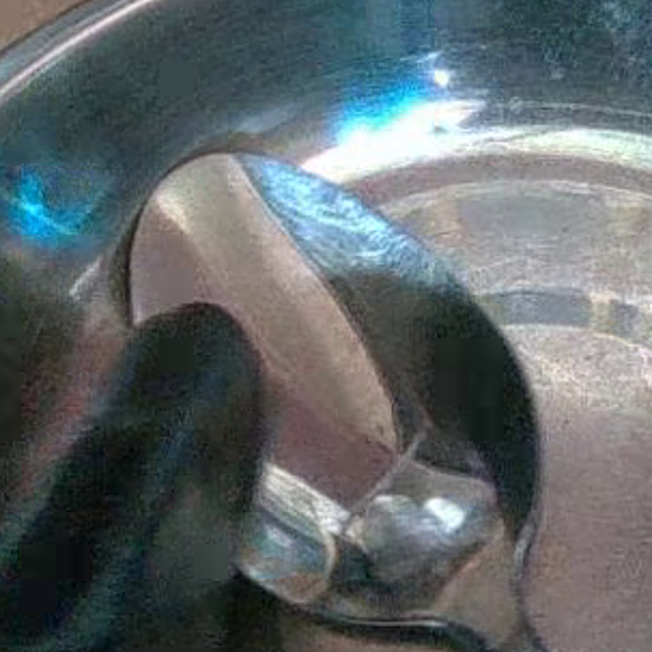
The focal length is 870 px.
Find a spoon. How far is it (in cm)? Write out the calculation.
Location: (388, 519)
Opposite edges: (254, 583), (537, 467)
Size in pixels = √((537 - 254)² + (583 - 467)²) = 306 px
True size ≈ 3.5 cm
Distance from the camera = focal length × true size / size in pixels = 870 × 3.5 / 306 = 10.0 cm
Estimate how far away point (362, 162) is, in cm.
13.4
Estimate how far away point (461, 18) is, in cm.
13.4
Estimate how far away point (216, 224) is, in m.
0.115
